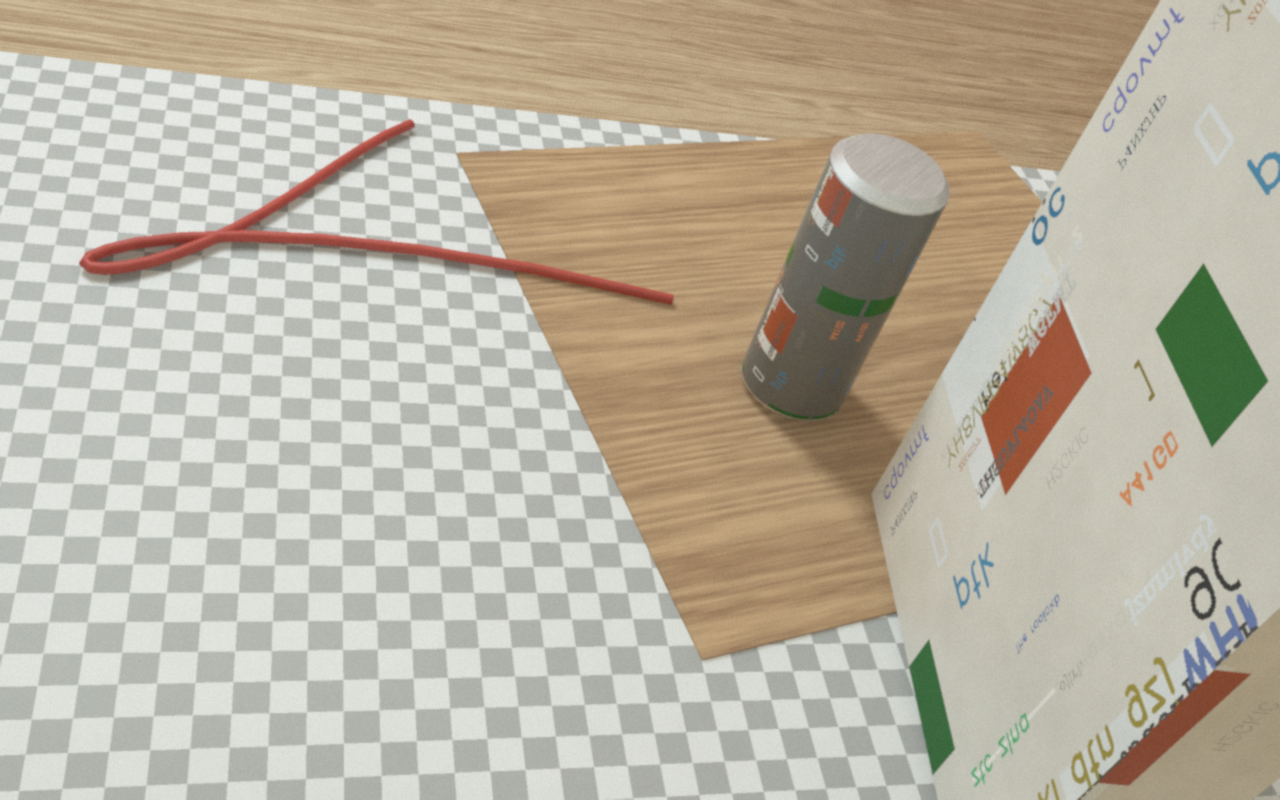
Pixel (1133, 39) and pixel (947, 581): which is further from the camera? pixel (1133, 39)
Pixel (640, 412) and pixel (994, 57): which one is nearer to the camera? pixel (640, 412)
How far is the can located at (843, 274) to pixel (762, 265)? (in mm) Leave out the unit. 148
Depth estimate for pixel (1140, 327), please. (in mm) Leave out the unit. 384
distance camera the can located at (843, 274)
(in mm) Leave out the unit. 530
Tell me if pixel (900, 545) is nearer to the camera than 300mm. No
